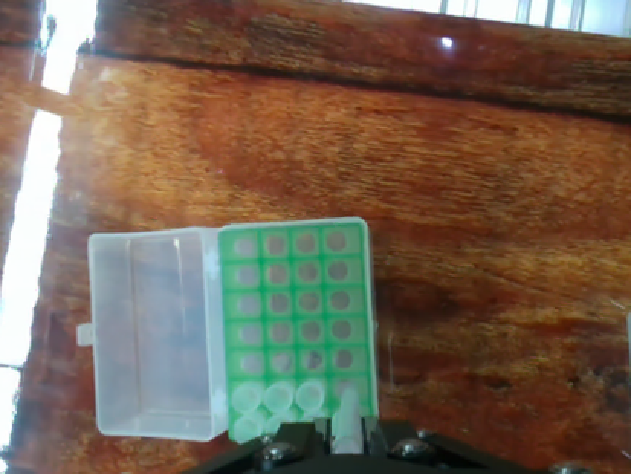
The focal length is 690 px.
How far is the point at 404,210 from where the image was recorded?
523 mm

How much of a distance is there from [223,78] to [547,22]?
0.820 feet

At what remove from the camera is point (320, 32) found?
0.529 metres

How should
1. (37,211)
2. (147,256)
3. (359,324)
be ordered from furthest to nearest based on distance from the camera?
(37,211), (147,256), (359,324)

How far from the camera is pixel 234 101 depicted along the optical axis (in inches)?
21.09

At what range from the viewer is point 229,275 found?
0.399 meters

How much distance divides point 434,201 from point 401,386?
0.144 meters

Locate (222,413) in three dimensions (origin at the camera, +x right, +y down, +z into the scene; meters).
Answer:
(-0.054, 0.103, 0.406)

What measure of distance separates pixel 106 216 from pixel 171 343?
123mm

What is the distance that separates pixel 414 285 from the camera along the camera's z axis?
523mm

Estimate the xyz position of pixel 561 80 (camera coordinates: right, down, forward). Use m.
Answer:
(0.185, -0.118, 0.512)

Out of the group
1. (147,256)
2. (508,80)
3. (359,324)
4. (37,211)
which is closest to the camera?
(359,324)

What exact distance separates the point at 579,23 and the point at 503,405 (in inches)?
11.59

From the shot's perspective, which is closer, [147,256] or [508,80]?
[147,256]

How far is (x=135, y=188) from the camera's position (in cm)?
54.3

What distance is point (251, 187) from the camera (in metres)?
0.534

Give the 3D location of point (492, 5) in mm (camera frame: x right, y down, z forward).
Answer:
(134, -175, 518)

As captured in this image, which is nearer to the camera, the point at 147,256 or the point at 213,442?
the point at 147,256

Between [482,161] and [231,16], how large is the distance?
222 millimetres

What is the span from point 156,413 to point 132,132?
21.4cm

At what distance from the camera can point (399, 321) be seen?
0.524 meters

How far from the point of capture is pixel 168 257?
48.9 centimetres

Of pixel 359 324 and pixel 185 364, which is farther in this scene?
pixel 185 364
